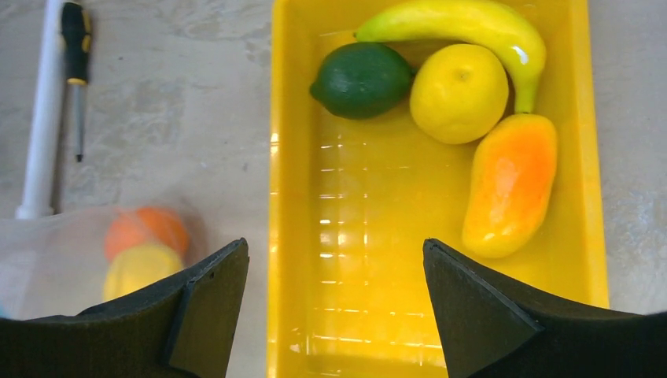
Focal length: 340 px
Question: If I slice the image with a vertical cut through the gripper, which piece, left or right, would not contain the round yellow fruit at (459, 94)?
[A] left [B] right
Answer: A

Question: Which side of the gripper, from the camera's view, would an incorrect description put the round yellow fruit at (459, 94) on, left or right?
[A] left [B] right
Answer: A

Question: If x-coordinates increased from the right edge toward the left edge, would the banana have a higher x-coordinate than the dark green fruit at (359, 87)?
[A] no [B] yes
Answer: A

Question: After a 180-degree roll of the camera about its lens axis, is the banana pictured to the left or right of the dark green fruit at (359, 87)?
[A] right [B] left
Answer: B

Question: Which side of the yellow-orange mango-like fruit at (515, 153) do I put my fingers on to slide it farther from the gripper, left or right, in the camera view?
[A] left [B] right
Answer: A

